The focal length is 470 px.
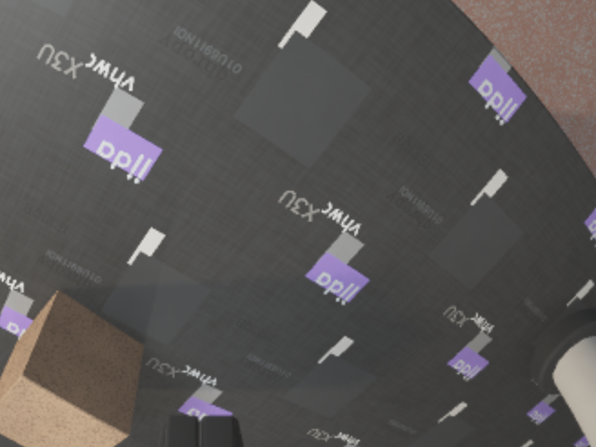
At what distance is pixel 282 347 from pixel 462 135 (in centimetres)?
18.9

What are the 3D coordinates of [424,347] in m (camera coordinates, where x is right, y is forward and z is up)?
(0.101, 0.352, -0.095)

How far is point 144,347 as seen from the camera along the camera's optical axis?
1.019 feet

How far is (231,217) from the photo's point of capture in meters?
0.274

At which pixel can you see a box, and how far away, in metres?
(68, 386), 0.228 metres

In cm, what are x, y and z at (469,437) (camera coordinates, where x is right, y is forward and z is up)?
(18.5, 42.9, -21.1)

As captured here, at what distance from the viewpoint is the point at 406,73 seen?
0.823 feet

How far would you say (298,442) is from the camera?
15.22 inches

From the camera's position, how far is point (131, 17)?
0.697ft

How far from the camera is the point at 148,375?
32.3 cm

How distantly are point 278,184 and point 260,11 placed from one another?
0.097 meters

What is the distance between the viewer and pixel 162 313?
0.980 ft

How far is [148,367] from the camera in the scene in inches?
12.60
